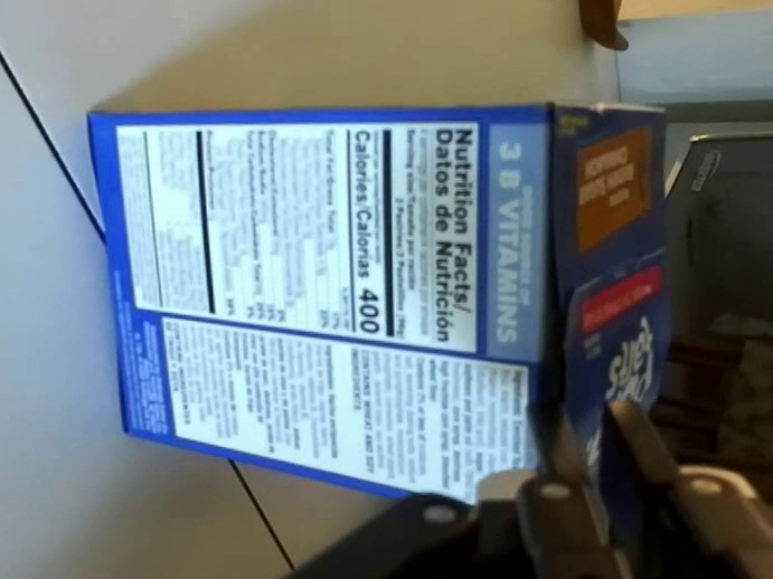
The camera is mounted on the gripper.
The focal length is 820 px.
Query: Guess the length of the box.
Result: 6.1 in
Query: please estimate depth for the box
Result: 7.8 in
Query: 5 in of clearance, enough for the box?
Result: Yep
